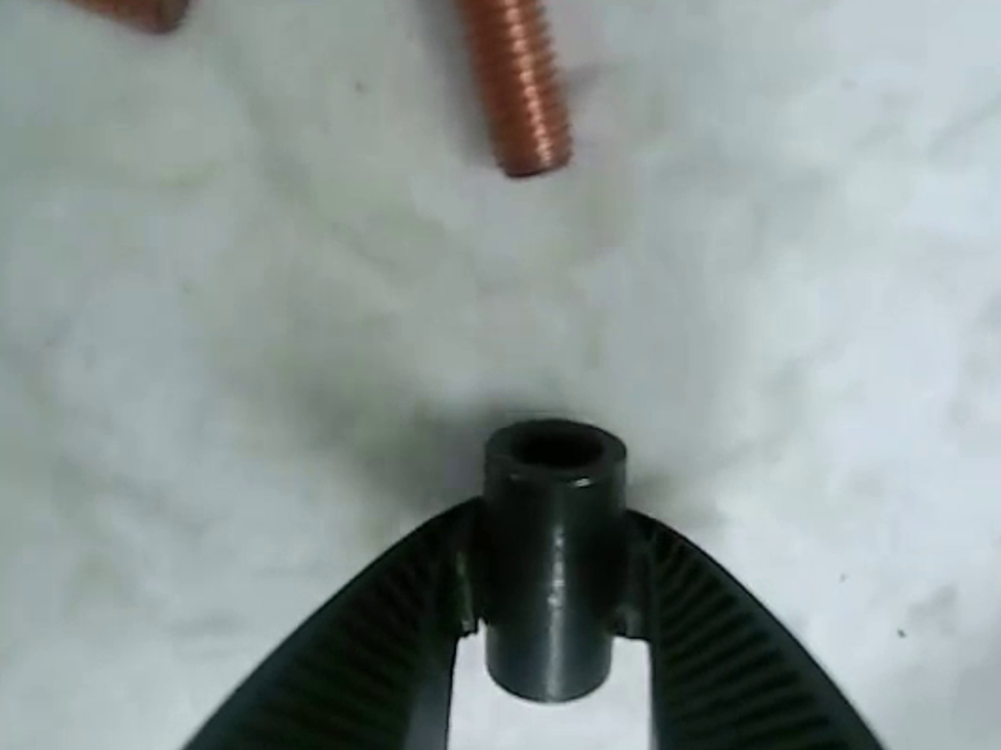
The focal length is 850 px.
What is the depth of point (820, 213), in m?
0.107
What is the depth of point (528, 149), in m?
0.100
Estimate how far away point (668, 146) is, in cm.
10.4
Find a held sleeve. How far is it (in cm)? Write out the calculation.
Location: (557, 626)
Edges: (535, 418), (560, 702)
Span in pixels = sqrt((560 - 535)^2 + (702 - 418)^2) = 285 px
True span ≈ 3.9 cm
Distance from the camera = focal length * true span / span in pixels = 850 * 3.9 / 285 = 11.6 cm
